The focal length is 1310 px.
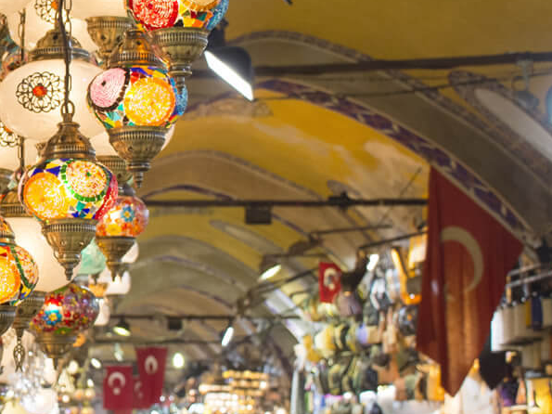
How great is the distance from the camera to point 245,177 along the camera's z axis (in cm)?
1573

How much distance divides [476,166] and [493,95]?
2.83 ft

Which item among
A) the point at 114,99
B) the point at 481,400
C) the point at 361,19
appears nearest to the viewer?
the point at 114,99

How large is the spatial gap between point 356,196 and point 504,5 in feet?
17.9

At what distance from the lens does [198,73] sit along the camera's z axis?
8.94 metres

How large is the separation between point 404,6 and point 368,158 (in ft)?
12.0

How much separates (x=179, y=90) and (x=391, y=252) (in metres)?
11.0

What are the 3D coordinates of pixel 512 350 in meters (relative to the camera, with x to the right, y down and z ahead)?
(2.03, 1.26, 11.90)

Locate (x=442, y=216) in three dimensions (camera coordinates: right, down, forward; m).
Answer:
(1.24, 0.08, 10.24)

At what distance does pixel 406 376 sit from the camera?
1346cm

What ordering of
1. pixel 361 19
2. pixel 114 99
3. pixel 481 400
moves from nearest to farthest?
pixel 114 99
pixel 361 19
pixel 481 400

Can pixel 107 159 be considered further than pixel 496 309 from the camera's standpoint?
No

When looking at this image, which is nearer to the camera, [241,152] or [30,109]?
[30,109]

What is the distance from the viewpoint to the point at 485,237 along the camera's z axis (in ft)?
33.6

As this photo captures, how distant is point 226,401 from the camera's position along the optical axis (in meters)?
26.2

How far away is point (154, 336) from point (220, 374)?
5.53m

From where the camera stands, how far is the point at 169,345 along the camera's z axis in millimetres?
35779

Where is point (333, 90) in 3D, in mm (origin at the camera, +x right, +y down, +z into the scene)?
(433, -907, 10507)

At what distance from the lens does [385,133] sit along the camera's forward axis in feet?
35.7

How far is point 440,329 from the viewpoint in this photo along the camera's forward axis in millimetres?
10340

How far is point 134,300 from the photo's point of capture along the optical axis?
92.2 feet

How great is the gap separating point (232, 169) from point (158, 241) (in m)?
6.05
